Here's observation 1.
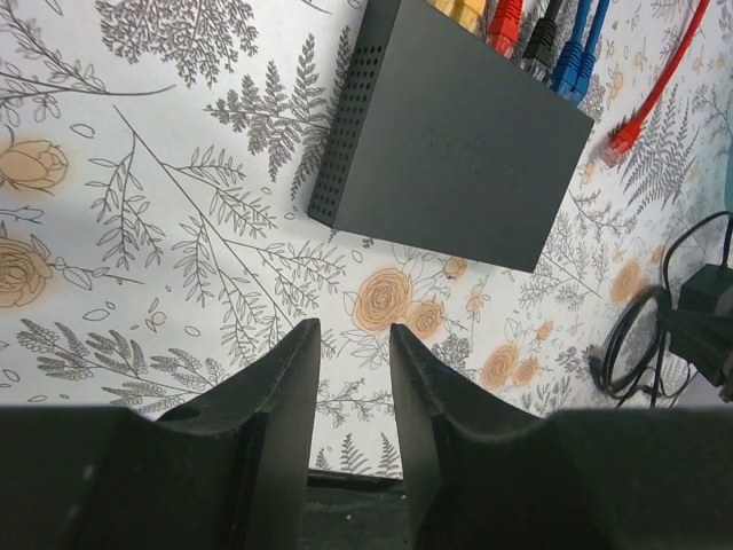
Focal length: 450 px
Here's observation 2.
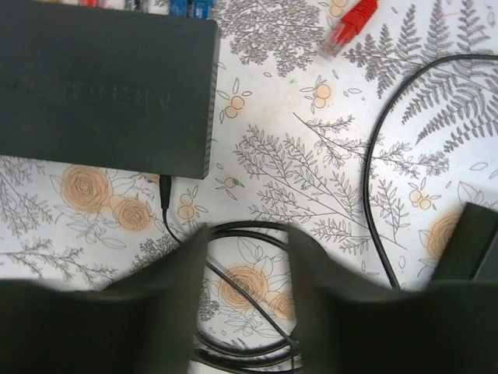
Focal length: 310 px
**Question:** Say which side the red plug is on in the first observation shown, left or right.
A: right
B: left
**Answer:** A

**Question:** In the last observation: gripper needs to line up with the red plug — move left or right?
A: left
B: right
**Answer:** B

